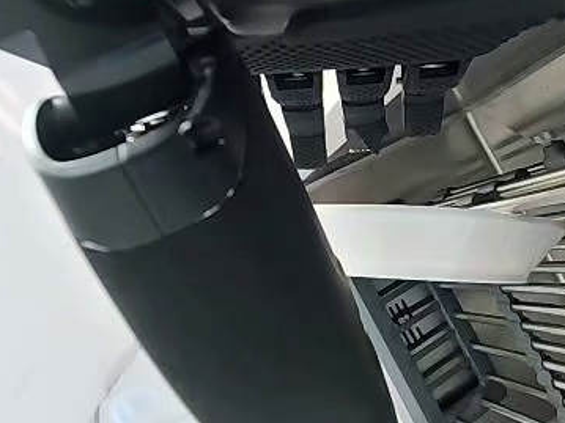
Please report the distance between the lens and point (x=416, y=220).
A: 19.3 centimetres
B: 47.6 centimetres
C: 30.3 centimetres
A

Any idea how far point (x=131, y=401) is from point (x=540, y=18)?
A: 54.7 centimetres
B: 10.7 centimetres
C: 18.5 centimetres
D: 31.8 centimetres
A

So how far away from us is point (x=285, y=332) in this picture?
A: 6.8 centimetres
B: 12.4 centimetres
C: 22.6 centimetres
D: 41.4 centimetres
A

